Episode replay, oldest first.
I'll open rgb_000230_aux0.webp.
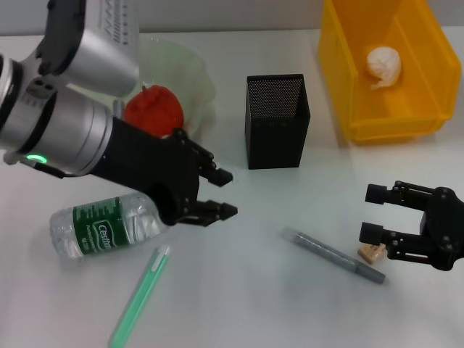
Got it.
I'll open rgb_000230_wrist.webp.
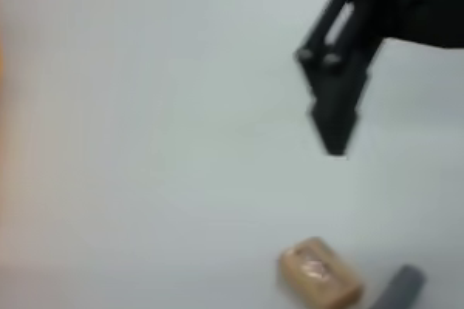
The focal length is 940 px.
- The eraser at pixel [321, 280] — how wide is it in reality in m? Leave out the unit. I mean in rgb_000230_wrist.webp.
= 0.025
